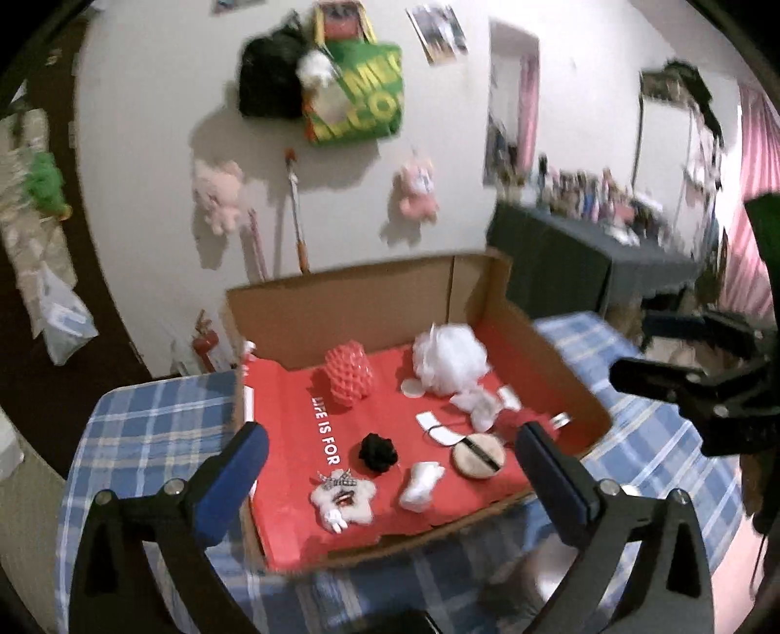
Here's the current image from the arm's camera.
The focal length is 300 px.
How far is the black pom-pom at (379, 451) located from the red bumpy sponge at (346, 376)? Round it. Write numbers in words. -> Nine centimetres
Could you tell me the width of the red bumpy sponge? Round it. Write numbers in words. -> Five centimetres
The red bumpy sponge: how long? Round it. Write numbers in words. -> Seven centimetres
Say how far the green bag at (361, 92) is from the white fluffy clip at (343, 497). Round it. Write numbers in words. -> Ninety-eight centimetres
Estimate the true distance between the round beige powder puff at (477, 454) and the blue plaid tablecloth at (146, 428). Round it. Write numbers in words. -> Forty-two centimetres
